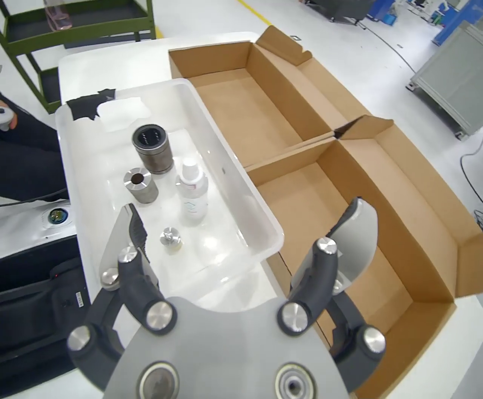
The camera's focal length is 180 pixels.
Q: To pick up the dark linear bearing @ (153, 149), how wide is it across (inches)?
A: Approx. 2.0 in.
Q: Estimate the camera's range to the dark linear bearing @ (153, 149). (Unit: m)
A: Approx. 0.258 m.
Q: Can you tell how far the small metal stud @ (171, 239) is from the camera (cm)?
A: Approx. 23.3 cm.
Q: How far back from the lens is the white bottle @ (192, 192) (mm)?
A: Approx. 207 mm.
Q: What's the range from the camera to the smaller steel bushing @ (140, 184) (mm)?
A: Approx. 253 mm.
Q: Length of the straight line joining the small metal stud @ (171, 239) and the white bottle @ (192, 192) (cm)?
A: Approx. 7.5 cm.
